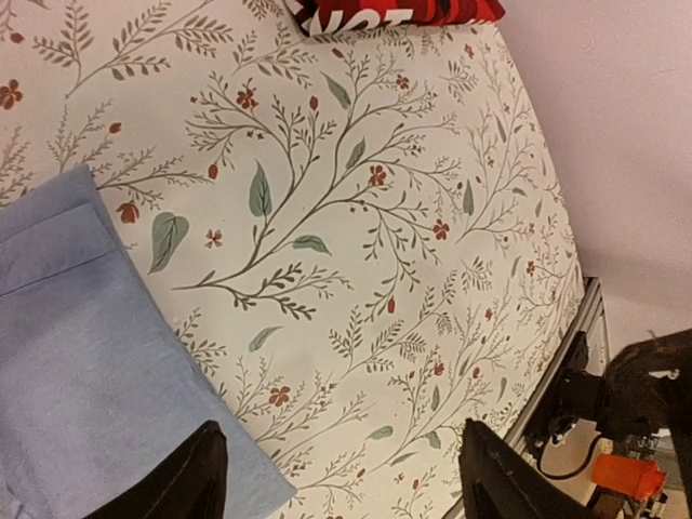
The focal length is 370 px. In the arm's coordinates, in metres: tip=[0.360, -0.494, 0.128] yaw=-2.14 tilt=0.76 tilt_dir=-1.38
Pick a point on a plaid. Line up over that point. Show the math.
Plaid: at (318, 16)
Spot straight below the gripper: (221, 355)
Offset right in the image ≈ 0.041 m
Offset up in the image ≈ 0.207 m
Image right, in the arm's axes = (cos(yaw), sin(yaw)) = (cos(-2.14), sin(-2.14)) = (-0.539, -0.842)
Image up, in the arm's axes = (-sin(yaw), cos(yaw)) = (0.842, -0.539)
Move = offset right × image right + offset up × image up = 0.041 × (-0.539, -0.842) + 0.207 × (0.842, -0.539) = (0.152, -0.146) m
Target = tip + move = (0.360, -0.494) + (0.152, -0.146) = (0.512, -0.640) m
Distance to move = √(0.152² + (-0.146)²) = 0.211 m
Lined up already (within 0.02 m)? 0.211 ≥ 0.02, so no
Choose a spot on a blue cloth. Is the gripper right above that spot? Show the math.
Blue cloth: at (104, 391)
Spot straight below the gripper: (221, 355)
Offset right in the image ≈ -0.066 m
Offset up in the image ≈ -0.009 m
Image right, in the arm's axes = (cos(yaw), sin(yaw)) = (cos(-2.14), sin(-2.14)) = (-0.539, -0.842)
Image up, in the arm's axes = (-sin(yaw), cos(yaw)) = (0.842, -0.539)
Move = offset right × image right + offset up × image up = -0.066 × (-0.539, -0.842) + (-0.009) × (0.842, -0.539) = (0.028, 0.060) m
Target = tip + move = (0.360, -0.494) + (0.028, 0.060) = (0.388, -0.434) m
Distance to move = √(0.028² + 0.060²) = 0.066 m
Lined up (within 0.02 m)? 0.066 ≥ 0.02, so no
